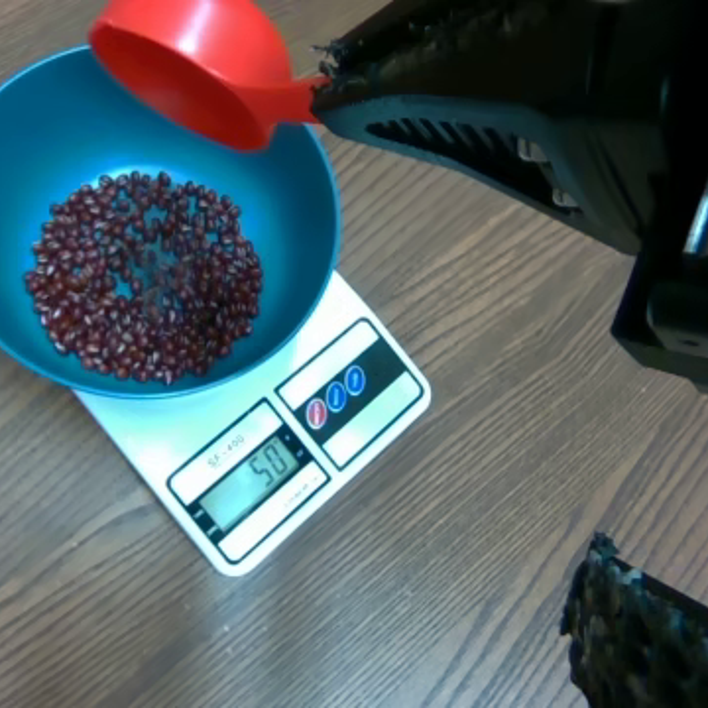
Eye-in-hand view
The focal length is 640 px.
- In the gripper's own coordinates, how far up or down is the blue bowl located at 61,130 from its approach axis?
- Up by 0.034 m
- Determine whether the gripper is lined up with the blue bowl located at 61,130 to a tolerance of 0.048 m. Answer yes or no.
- No
